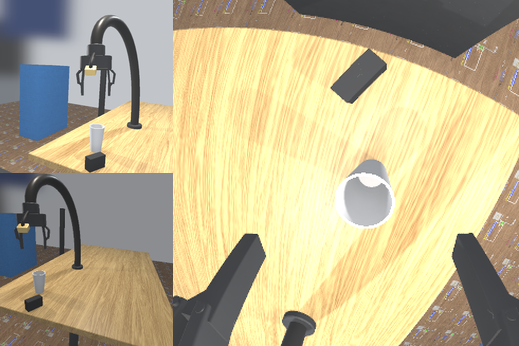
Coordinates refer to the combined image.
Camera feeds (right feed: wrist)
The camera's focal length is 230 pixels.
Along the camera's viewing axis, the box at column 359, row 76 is 27 centimeters out.
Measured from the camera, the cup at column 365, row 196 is 32 centimeters away.
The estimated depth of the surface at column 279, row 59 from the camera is 32 centimeters.
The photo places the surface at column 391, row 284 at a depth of 41 centimeters.
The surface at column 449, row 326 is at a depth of 159 centimeters.
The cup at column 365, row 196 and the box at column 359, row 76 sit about 16 centimeters from each other.
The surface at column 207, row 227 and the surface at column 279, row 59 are 39 centimeters apart.
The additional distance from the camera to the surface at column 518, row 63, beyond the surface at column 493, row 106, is 67 centimeters.
